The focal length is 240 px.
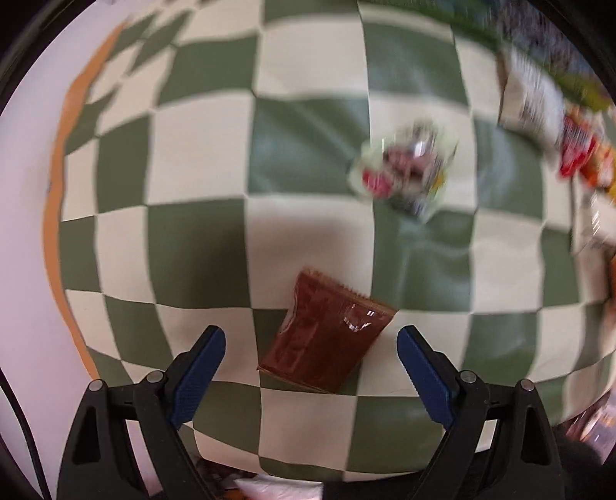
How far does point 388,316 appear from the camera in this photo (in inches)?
4.72

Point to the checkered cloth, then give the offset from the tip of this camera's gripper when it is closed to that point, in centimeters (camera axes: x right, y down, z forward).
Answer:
(200, 162), offset (-6.1, -9.0, -1.5)

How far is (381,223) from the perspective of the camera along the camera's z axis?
4.81 inches

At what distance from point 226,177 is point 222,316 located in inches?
3.12

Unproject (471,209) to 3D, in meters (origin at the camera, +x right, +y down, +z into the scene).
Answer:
(0.089, -0.028, 0.106)

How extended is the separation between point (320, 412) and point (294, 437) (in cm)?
3.6

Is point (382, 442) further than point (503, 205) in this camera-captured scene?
Yes

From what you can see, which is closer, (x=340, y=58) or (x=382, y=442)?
(x=340, y=58)

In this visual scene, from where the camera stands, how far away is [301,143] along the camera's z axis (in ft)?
0.374

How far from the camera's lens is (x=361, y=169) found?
0.113 m

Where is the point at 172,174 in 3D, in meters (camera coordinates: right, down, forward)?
(-0.081, -0.050, 0.117)

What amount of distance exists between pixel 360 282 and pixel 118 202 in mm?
168

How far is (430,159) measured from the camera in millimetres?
102

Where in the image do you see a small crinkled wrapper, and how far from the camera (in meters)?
[404, 169], 0.107 meters

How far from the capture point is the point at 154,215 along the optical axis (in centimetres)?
12.2

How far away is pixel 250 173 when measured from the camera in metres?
0.116

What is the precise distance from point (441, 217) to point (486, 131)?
6.8 cm

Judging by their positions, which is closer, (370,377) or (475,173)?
(475,173)

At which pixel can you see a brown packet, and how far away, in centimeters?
[323, 339], 12.4 centimeters

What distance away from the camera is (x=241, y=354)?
0.437 feet
